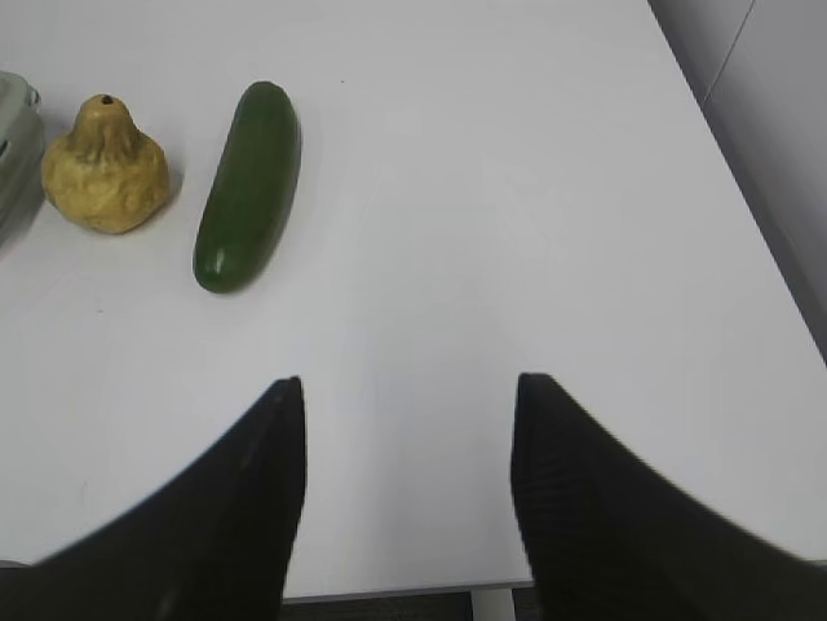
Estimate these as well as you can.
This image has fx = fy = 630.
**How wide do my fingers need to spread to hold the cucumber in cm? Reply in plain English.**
Measured across, the cucumber comes to 5.1 centimetres.

